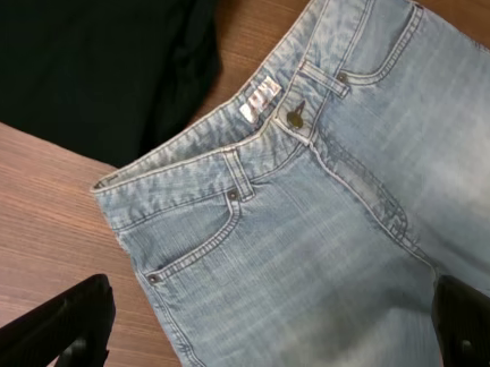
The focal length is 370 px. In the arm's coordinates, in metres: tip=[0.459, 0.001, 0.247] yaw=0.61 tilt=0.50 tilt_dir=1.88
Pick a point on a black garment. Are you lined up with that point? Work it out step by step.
Black garment: pixel (65, 43)
Going straight down, the gripper lands at: (234, 207)
Gap right in the picture ≈ -0.137 m
Gap up in the picture ≈ 0.132 m
Picture right, in the arm's axes = (cos(yaw), sin(yaw)) = (cos(0.61), sin(0.61)) = (0.820, 0.573)
Picture up, in the arm's axes = (-sin(yaw), cos(yaw)) = (-0.573, 0.820)
Move = gap right × picture right + gap up × picture up = -0.137 × (0.820, 0.573) + 0.132 × (-0.573, 0.820) = (-0.188, 0.030) m
Goal = tip + move = (0.459, 0.001) + (-0.188, 0.030) = (0.271, 0.031) m
Distance to move = √((-0.188)² + 0.030²) = 0.190 m
Lined up (within 0.02 m)? 0.190 ≥ 0.02, so no
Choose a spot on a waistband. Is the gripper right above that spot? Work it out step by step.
Waistband: pixel (228, 150)
Going straight down, the gripper lands at: (234, 207)
Gap right in the picture ≈ -0.006 m
Gap up in the picture ≈ 0.048 m
Picture right, in the arm's axes = (cos(yaw), sin(yaw)) = (cos(0.61), sin(0.61)) = (0.820, 0.573)
Picture up, in the arm's axes = (-sin(yaw), cos(yaw)) = (-0.573, 0.820)
Move = gap right × picture right + gap up × picture up = -0.006 × (0.820, 0.573) + 0.048 × (-0.573, 0.820) = (-0.032, 0.036) m
Goal = tip + move = (0.459, 0.001) + (-0.032, 0.036) = (0.427, 0.037) m
Distance to move = √((-0.032)² + 0.036²) = 0.048 m
Lined up (within 0.02 m)? 0.048 ≥ 0.02, so no
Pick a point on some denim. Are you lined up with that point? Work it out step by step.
Denim: pixel (292, 225)
Going straight down, the gripper lands at: (234, 207)
Gap right in the picture ≈ 0.054 m
Gap up in the picture ≈ -0.019 m
Picture right, in the arm's axes = (cos(yaw), sin(yaw)) = (cos(0.61), sin(0.61)) = (0.820, 0.573)
Picture up, in the arm's axes = (-sin(yaw), cos(yaw)) = (-0.573, 0.820)
Move = gap right × picture right + gap up × picture up = 0.054 × (0.820, 0.573) + (-0.019) × (-0.573, 0.820) = (0.055, 0.015) m
Goal = tip + move = (0.459, 0.001) + (0.055, 0.015) = (0.514, 0.016) m
Distance to move = √(0.055² + 0.015²) = 0.057 m
Lined up (within 0.02 m)? 0.057 ≥ 0.02, so no
